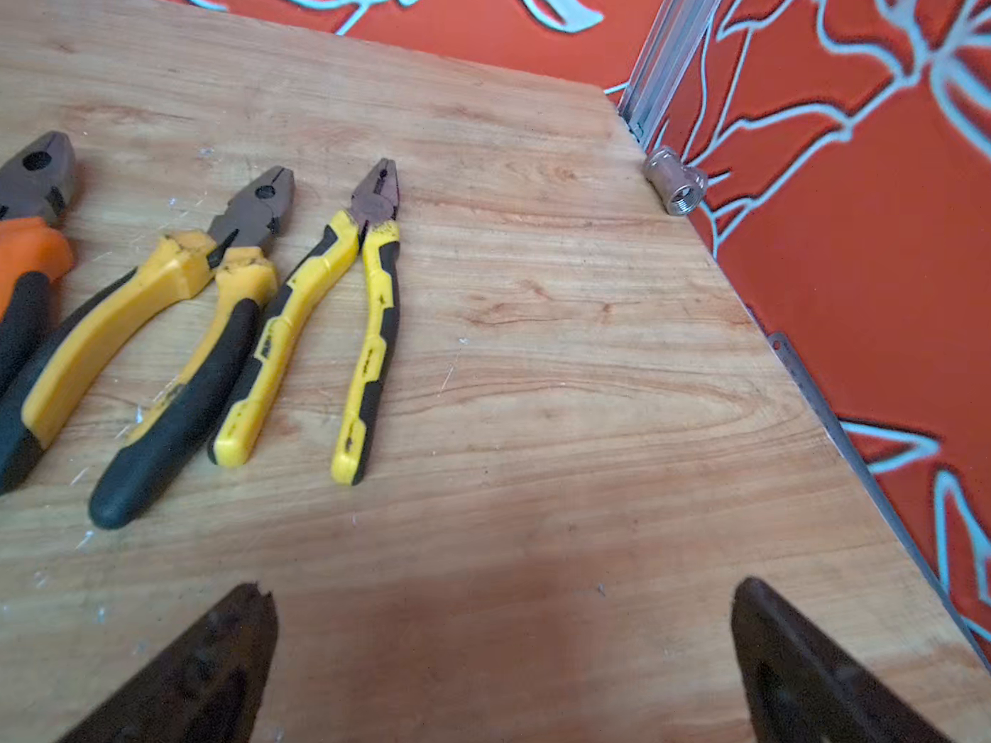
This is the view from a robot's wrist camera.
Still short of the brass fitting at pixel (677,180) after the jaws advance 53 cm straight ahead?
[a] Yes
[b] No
b
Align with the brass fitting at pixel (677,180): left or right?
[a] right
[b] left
a
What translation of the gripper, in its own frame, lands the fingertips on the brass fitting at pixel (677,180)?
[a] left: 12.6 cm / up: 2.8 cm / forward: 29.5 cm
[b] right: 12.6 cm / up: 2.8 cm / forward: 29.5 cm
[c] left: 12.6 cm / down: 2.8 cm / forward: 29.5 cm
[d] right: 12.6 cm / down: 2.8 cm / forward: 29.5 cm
b
